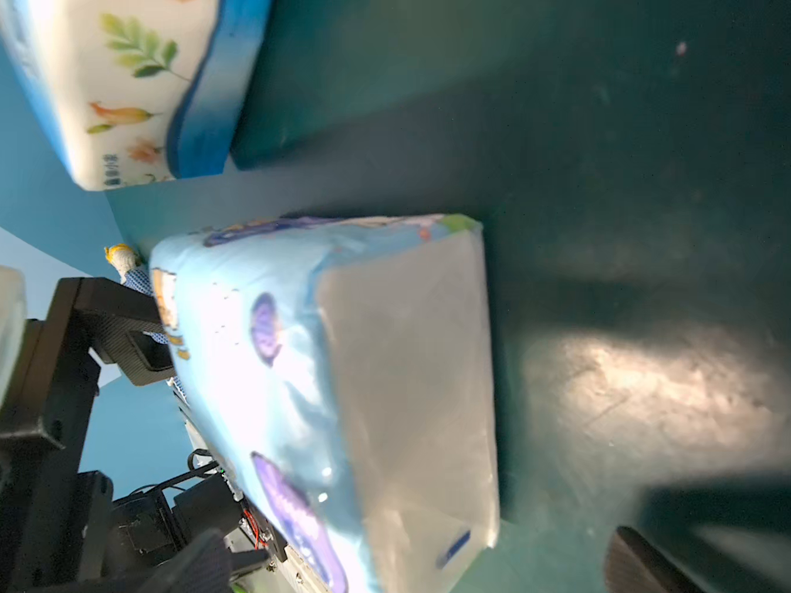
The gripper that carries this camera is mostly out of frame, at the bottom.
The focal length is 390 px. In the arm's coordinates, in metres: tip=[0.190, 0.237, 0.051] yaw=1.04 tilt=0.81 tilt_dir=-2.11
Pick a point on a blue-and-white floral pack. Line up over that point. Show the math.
Blue-and-white floral pack: pixel (130, 91)
Where the gripper would land: (415, 552)
Error right in the picture ~ -0.138 m
Error up in the picture ~ 0.097 m
Picture right, in the arm's axes = (cos(yaw), sin(yaw)) = (cos(1.04), sin(1.04)) = (0.506, 0.862)
Picture up, in the arm's axes = (-sin(yaw), cos(yaw)) = (-0.862, 0.506)
Move = error right * picture right + error up * picture up = -0.138 * (0.506, 0.862) + 0.097 * (-0.862, 0.506) = (-0.153, -0.070) m
Goal = tip + move = (0.190, 0.237) + (-0.153, -0.070) = (0.037, 0.167) m
Length of the move = sqrt((-0.153)**2 + (-0.070)**2) = 0.168 m
Already lined up (within 0.02 m)? 0.168 >= 0.02, so no
